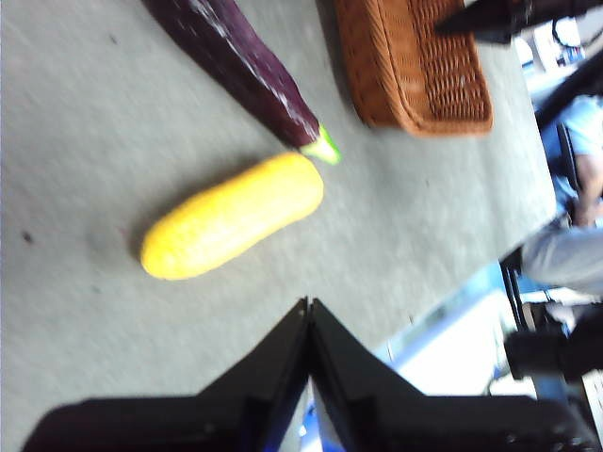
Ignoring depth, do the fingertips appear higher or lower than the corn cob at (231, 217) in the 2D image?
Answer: lower
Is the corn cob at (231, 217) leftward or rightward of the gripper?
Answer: left
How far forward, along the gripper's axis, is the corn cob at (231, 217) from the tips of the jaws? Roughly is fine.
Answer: 4 inches
